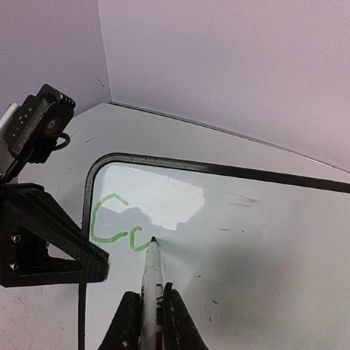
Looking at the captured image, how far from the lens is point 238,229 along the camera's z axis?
0.453 feet

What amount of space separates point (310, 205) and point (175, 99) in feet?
1.923

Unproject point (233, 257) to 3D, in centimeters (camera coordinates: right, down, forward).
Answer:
(3.5, 4.8, 13.9)

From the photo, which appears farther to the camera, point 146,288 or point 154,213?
point 154,213

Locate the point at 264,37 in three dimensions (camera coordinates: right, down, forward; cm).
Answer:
(19.3, -28.2, 44.8)

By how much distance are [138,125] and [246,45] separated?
0.324 metres

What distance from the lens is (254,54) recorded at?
0.482 metres

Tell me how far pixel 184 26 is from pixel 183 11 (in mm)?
39

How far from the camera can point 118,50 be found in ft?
2.217

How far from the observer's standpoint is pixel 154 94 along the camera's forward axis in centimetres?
69.6

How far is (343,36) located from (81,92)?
691mm

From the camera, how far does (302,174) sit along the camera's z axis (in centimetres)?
45.2

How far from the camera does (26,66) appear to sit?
510 mm

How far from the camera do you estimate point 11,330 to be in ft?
0.706

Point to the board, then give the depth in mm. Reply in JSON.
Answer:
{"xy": [264, 240], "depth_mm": 136}

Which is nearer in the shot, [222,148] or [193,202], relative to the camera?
[193,202]

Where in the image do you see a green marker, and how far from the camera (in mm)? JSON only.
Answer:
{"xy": [152, 262], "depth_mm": 114}

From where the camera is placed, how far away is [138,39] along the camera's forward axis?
2.029 feet

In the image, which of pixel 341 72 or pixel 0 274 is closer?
pixel 0 274
